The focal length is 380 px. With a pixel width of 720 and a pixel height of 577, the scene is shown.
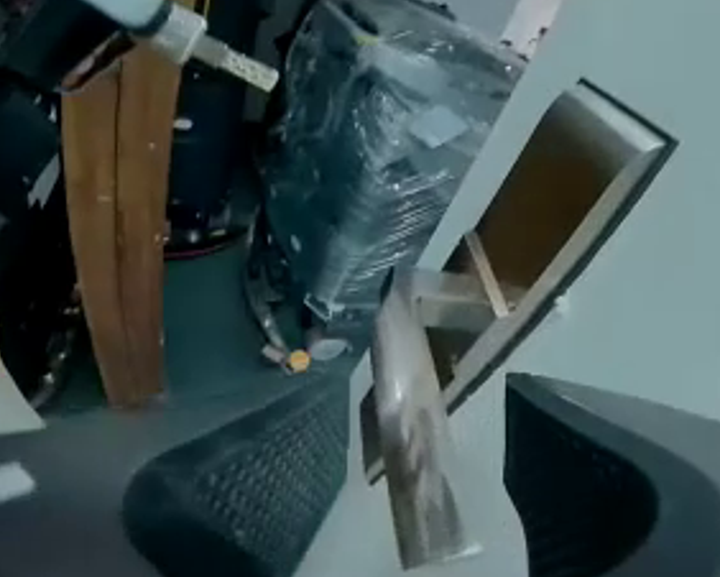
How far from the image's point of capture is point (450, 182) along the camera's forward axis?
34.85 inches

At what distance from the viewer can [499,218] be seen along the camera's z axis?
0.203 meters

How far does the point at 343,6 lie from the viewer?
2.606 ft

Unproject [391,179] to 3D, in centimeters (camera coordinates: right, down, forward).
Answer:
(7.1, -25.1, 87.3)

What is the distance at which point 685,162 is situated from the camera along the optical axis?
104 mm

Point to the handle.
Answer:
(409, 419)

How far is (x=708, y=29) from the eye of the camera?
8.8cm

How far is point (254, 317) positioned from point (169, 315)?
28.8cm

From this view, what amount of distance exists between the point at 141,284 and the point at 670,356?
0.787 metres

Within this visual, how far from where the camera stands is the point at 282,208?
45.80 inches

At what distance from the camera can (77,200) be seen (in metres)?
0.520

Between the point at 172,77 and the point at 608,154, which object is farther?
the point at 172,77

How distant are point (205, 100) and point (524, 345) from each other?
1143 mm

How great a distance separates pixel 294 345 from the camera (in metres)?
1.292

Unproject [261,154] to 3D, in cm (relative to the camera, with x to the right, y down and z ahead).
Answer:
(-33.2, -42.4, 121.0)

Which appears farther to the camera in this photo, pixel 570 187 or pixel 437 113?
pixel 437 113

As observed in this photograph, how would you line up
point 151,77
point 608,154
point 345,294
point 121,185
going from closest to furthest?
point 608,154 → point 151,77 → point 121,185 → point 345,294

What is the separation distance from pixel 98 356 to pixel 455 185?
36.04 inches
